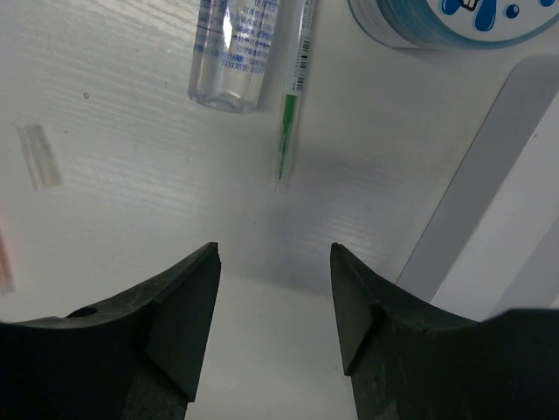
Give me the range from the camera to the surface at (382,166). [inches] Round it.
8 in
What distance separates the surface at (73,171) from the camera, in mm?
184 mm
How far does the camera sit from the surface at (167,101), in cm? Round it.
17 cm
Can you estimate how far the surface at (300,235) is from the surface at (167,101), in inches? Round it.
4 in
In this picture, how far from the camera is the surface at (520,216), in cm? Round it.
21 cm
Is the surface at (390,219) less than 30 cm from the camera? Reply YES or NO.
YES
